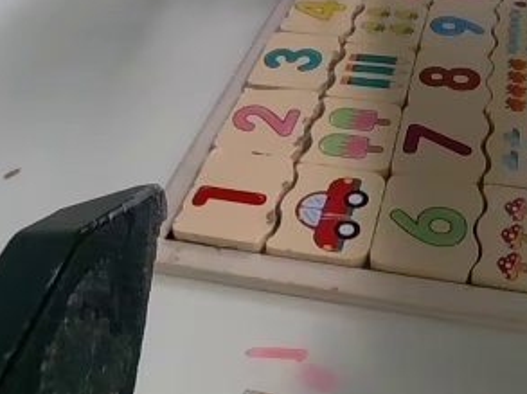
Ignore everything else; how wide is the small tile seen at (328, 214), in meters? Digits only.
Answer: 0.027
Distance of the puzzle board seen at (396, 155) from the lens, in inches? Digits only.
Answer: 8.6
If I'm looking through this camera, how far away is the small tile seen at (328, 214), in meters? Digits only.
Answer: 0.200
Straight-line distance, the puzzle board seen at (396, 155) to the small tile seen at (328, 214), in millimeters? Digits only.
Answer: 33
